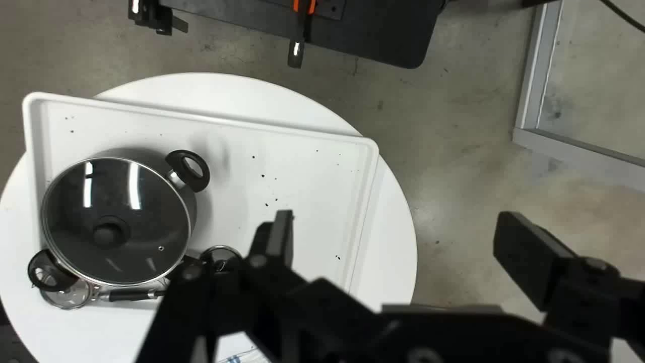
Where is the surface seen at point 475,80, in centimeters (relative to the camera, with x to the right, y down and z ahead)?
(55.8, -37.6, 136.2)

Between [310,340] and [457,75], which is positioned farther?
[457,75]

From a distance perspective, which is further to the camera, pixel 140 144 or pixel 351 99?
pixel 351 99

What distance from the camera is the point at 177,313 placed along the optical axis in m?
0.094

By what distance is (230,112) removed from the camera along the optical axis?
0.706 m

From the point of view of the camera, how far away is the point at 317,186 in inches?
30.25

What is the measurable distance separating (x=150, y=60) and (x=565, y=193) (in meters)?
1.696

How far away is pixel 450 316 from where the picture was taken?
0.317ft

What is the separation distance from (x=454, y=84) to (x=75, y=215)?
4.039 feet

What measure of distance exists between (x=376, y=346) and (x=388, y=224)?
69.1cm

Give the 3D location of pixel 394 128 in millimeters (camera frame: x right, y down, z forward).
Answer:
(266, -205, 1396)

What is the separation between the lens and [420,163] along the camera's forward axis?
1.440 metres

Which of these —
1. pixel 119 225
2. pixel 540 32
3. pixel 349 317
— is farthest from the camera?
pixel 540 32

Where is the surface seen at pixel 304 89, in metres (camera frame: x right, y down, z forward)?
(-0.073, -0.342, 1.360)

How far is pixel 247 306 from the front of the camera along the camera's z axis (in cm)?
11.5

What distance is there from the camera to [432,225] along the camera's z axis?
151.7 cm

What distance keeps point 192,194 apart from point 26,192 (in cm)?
33.5

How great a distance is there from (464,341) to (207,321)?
0.063 metres

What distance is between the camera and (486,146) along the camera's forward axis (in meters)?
1.437

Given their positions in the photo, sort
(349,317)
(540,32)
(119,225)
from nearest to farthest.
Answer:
1. (349,317)
2. (119,225)
3. (540,32)

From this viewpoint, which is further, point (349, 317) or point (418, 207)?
point (418, 207)

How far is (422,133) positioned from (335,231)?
2.497 ft

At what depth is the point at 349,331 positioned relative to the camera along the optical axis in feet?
0.272
